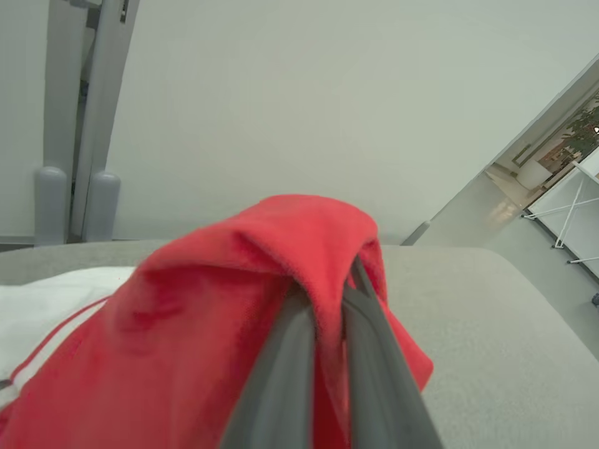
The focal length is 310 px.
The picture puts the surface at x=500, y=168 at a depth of 369.2 cm.
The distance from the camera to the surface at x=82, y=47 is 36.9 cm.
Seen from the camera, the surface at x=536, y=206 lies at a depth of 302.8 cm.
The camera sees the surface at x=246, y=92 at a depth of 48.0 cm.
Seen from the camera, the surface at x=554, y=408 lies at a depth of 41.1 cm.
